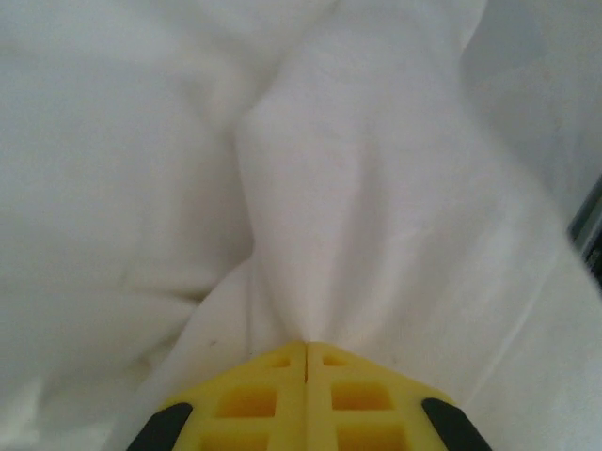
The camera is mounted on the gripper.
Input: Which ways, and how much each, should the gripper shift so its fingertips land on the fabric at [289, 162]?
Output: 0.7 centimetres to the left, 3.3 centimetres up and 6.7 centimetres forward in the hand's frame.
